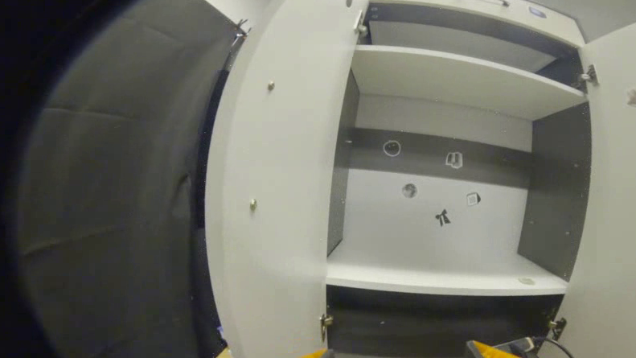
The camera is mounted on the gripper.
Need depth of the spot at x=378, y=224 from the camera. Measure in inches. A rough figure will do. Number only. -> 25
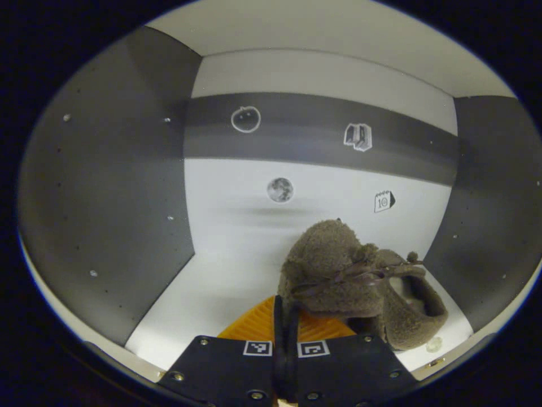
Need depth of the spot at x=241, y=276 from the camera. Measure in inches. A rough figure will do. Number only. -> 12
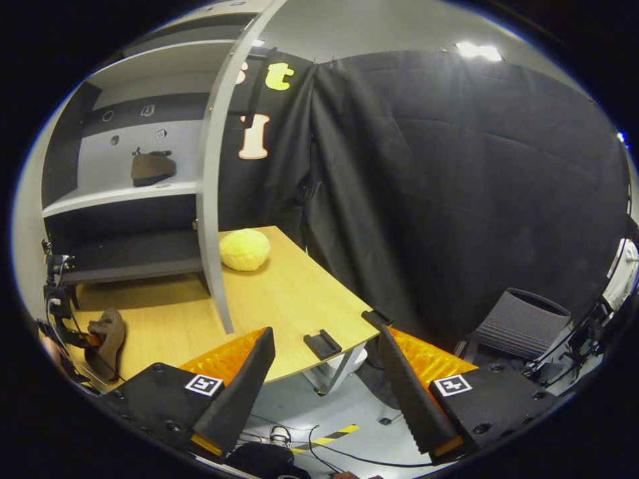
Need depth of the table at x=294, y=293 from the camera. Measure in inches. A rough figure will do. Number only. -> 23
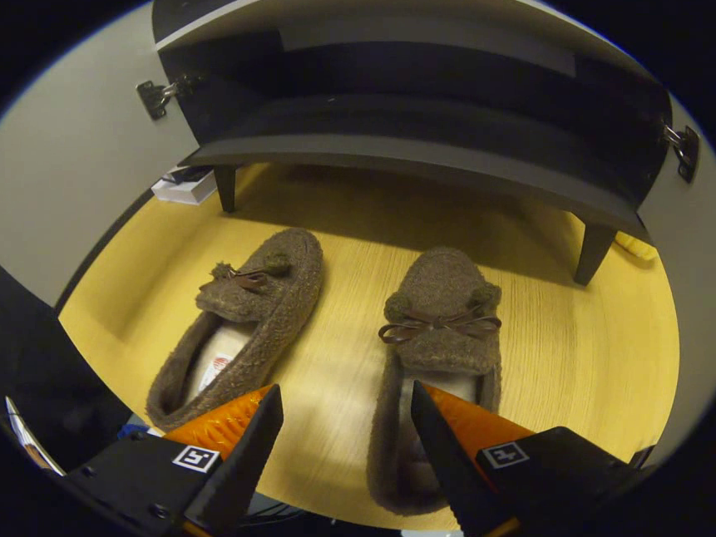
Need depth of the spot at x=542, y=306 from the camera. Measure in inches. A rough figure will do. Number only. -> 9
